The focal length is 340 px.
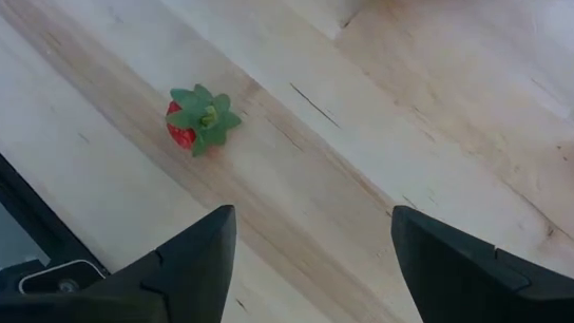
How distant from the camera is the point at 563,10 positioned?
0.591 feet

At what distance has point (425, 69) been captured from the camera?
0.612 feet

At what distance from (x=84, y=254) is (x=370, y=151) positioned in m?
0.174

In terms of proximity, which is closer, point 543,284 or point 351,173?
point 543,284

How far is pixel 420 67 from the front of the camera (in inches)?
7.36

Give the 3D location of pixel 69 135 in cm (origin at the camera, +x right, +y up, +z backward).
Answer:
(-13.3, 1.6, -21.1)

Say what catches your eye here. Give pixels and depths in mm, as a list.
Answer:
- strawberry (198,120): 175 mm

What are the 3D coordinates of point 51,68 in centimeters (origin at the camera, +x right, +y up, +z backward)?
(-14.9, 5.9, -21.8)

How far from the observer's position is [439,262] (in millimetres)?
80

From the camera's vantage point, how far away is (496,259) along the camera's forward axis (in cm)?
7.0

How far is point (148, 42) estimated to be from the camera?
0.210 metres

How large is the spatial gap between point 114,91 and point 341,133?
0.139 metres

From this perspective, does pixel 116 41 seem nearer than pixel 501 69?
No

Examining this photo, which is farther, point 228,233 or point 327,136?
point 327,136

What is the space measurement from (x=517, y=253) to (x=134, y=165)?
213 mm

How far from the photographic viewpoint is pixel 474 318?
6.9cm

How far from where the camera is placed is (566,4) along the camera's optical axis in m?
0.180

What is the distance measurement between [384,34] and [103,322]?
0.192 metres
